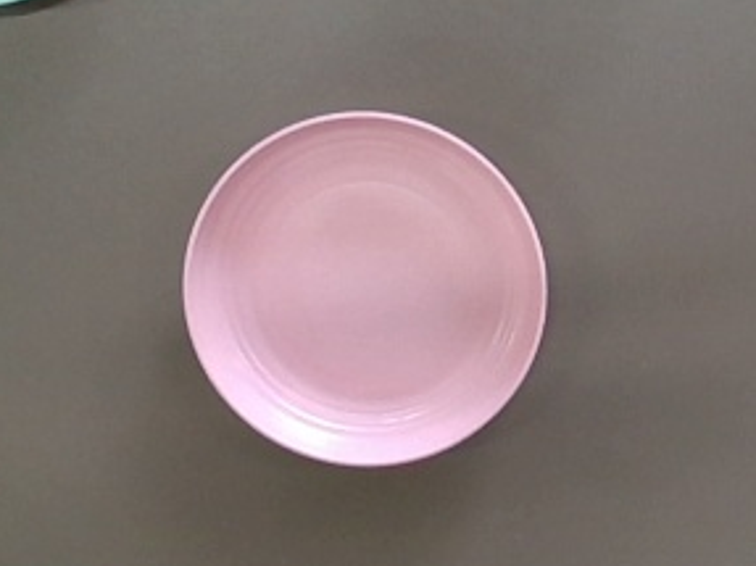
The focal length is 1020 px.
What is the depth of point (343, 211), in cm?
57.3
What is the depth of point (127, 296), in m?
0.584
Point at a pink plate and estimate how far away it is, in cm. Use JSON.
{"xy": [364, 259], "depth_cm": 57.8}
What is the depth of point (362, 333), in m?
0.585
